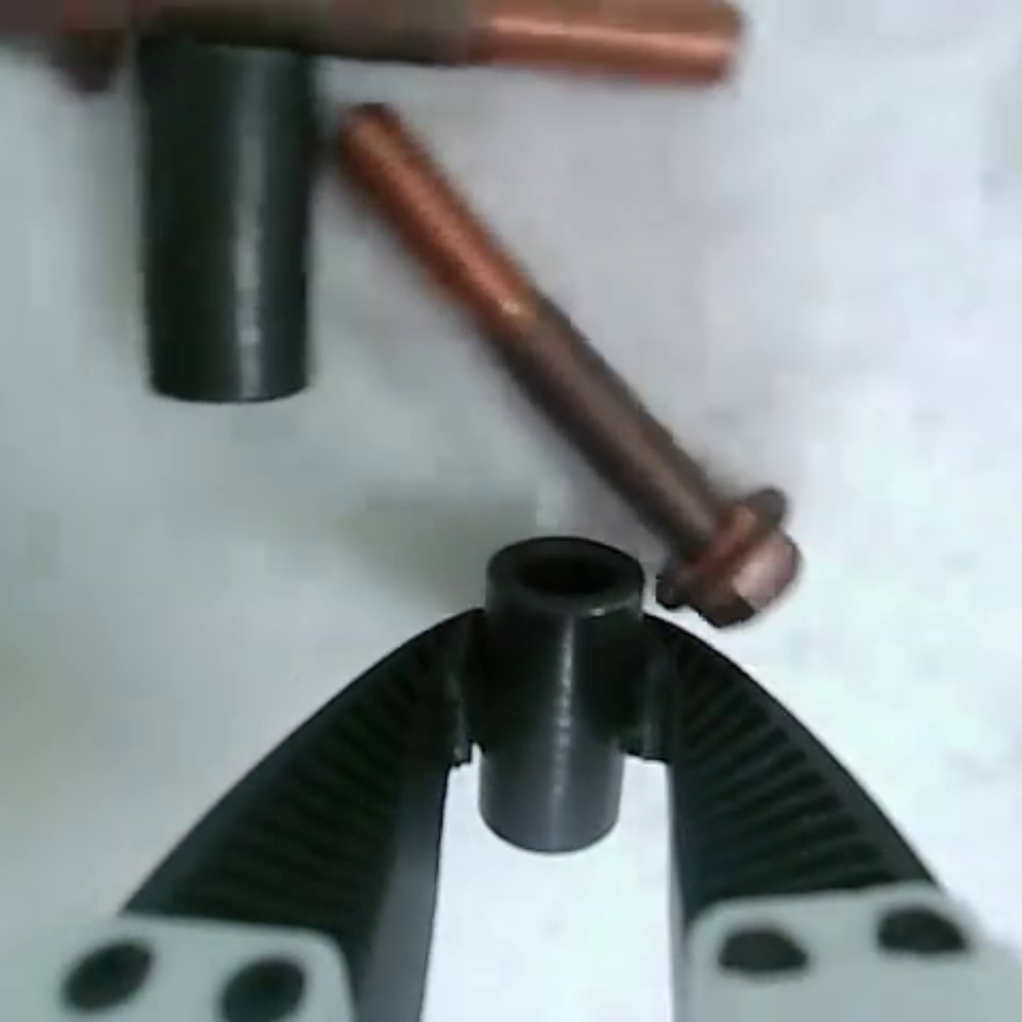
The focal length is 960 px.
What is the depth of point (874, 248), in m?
0.120
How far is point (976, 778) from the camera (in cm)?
14.4
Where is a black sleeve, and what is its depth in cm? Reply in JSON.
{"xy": [565, 714], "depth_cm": 11.6}
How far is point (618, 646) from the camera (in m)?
0.115
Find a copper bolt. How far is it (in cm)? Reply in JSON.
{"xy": [531, 352], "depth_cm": 11.2}
